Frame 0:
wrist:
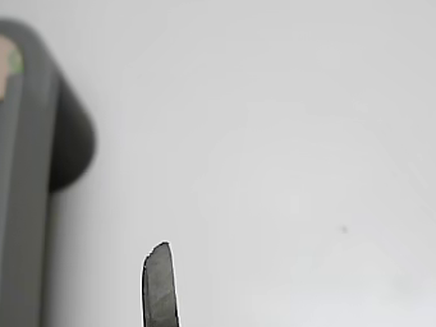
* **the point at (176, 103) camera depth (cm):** 34.1
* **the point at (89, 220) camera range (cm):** 32.7
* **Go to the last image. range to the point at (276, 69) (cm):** 33.8
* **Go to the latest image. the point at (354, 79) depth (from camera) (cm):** 32.9
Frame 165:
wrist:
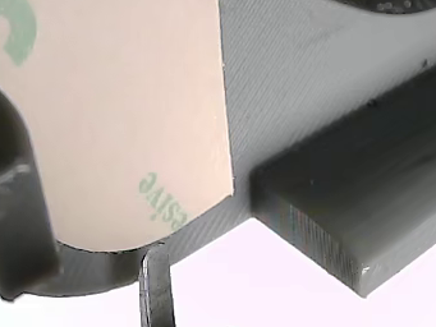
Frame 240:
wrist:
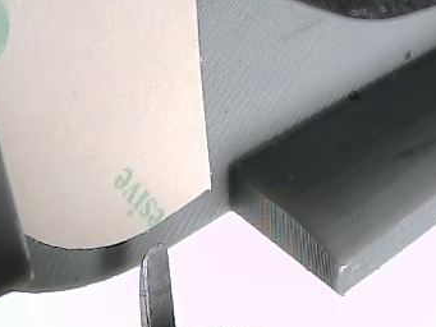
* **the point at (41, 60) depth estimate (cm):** 8.6
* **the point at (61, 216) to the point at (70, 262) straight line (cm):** 0.9
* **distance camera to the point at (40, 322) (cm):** 19.1
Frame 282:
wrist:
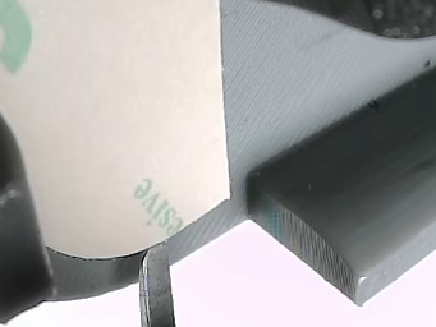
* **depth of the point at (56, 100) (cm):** 8.7
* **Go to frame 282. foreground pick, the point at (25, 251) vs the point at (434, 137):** point at (25, 251)
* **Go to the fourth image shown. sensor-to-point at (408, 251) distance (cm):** 11.4
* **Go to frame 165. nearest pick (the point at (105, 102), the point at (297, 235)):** point at (105, 102)
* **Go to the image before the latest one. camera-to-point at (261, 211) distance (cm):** 11.8
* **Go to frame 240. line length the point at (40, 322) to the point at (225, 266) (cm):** 5.7
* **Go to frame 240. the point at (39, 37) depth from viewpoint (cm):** 8.5
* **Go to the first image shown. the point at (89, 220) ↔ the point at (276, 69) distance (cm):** 9.1
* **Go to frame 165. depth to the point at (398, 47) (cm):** 13.0
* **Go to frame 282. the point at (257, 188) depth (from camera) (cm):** 11.8
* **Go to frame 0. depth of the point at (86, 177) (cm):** 33.5
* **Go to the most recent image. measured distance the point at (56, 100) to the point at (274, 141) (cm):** 3.9
